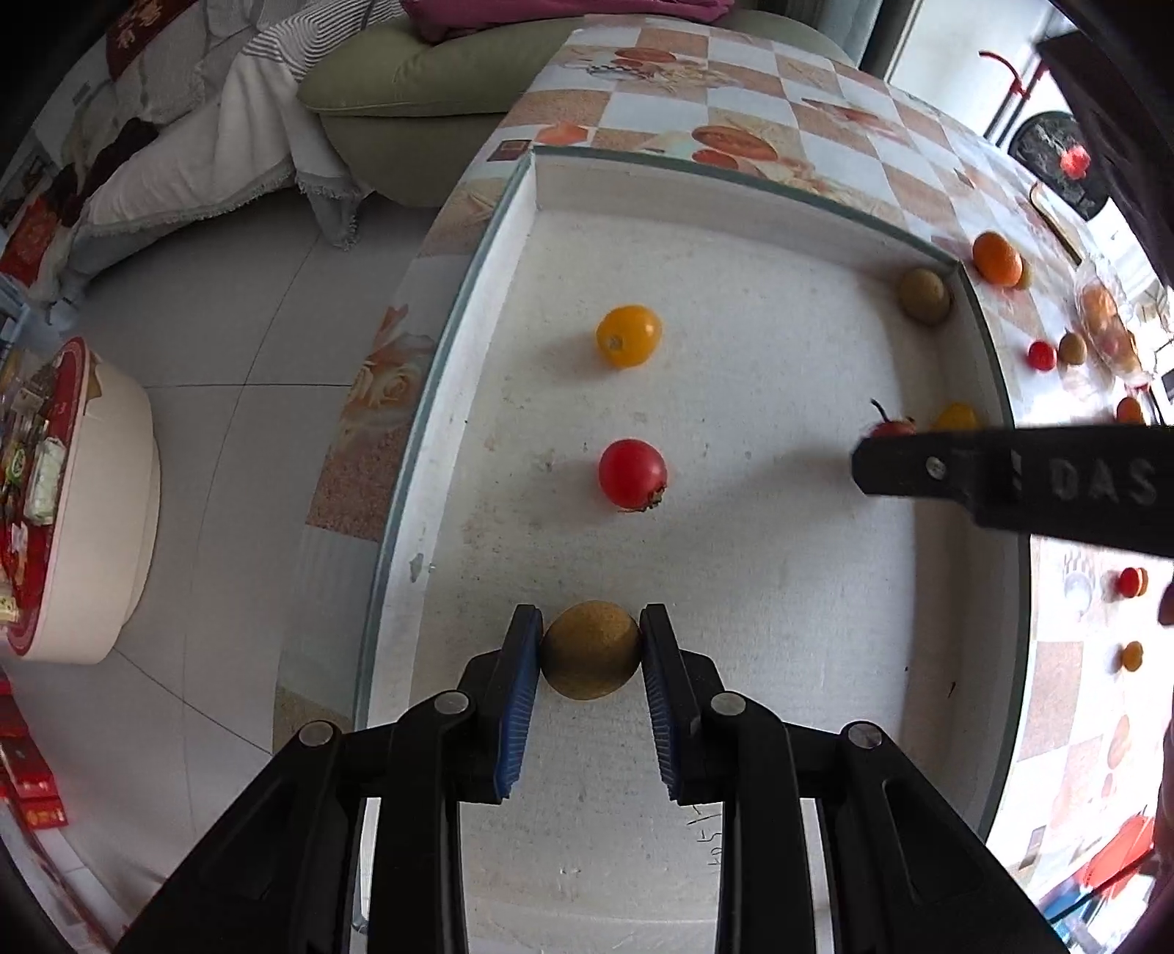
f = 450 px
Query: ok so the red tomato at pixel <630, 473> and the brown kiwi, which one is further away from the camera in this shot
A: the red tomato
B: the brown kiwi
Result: A
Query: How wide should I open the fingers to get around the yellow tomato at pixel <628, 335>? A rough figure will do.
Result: 22 mm
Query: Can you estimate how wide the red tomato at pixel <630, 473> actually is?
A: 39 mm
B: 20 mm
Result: B
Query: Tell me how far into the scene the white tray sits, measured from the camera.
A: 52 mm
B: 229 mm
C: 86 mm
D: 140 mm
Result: D
